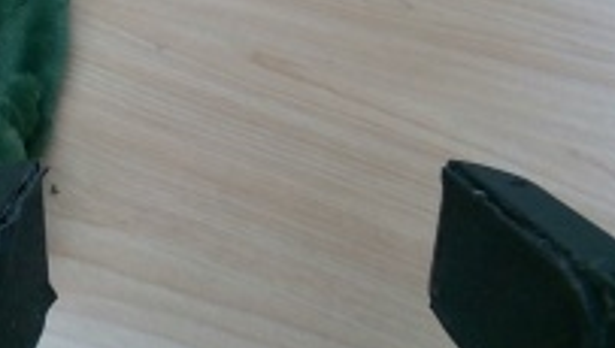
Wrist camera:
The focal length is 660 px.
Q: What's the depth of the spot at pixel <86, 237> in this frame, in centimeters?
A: 19.3
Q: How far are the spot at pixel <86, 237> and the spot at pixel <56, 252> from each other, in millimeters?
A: 10
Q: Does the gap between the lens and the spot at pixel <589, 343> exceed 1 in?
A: Yes
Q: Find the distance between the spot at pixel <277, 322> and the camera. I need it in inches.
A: 7.3
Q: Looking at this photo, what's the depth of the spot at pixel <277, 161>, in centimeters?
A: 22.2
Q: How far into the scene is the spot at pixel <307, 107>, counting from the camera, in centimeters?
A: 23.9
